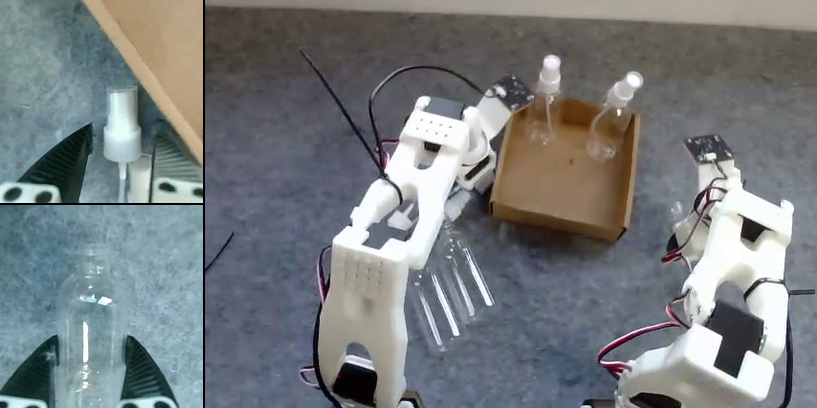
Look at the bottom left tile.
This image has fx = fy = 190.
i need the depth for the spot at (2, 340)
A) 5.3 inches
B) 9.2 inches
A)
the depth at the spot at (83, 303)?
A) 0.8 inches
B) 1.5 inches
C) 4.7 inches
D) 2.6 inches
C)
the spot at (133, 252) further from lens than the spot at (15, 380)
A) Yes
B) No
A)
